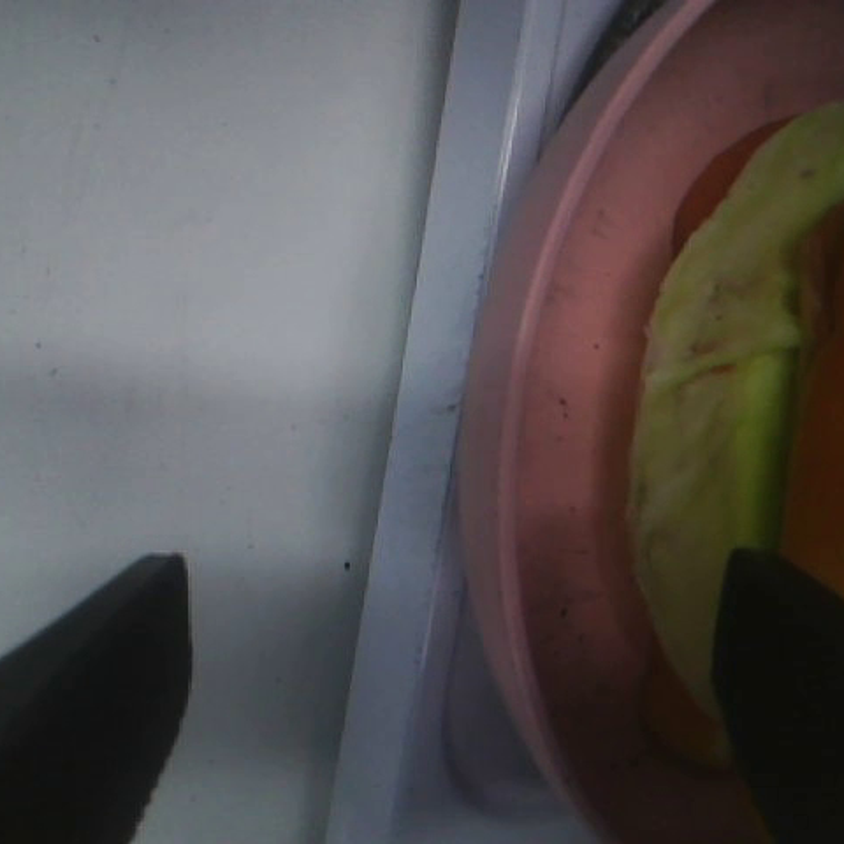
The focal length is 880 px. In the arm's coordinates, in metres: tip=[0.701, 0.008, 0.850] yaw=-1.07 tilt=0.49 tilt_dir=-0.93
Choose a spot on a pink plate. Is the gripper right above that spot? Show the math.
Pink plate: pixel (707, 71)
Spot straight below the gripper: (246, 412)
Offset right in the picture ≈ 0.081 m
Offset up in the picture ≈ 0.074 m
Picture right, in the arm's axes = (cos(yaw), sin(yaw)) = (cos(-1.07), sin(-1.07)) = (0.480, -0.877)
Picture up, in the arm's axes = (-sin(yaw), cos(yaw)) = (0.877, 0.480)
Move = offset right × picture right + offset up × picture up = 0.081 × (0.480, -0.877) + 0.074 × (0.877, 0.480) = (0.104, -0.036) m
New position = tip + move = (0.701, 0.008) + (0.104, -0.036) = (0.805, -0.028) m
Length of the move = √(0.104² + (-0.036)²) = 0.110 m
Lined up (within 0.02 m)? 0.110 ≥ 0.02, so no
